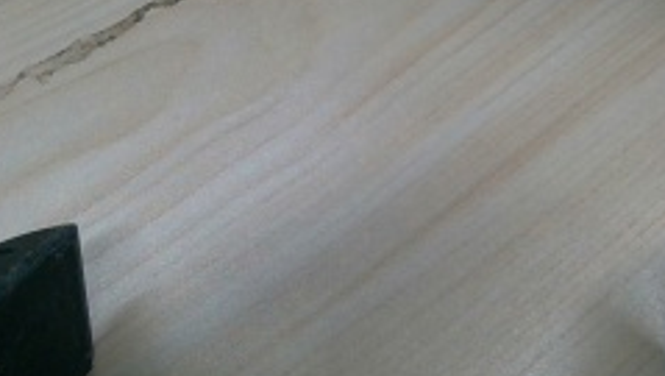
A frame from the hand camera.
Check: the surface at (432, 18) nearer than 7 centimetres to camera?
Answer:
no
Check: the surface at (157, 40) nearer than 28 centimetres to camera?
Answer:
yes
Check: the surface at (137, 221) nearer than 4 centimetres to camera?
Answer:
no
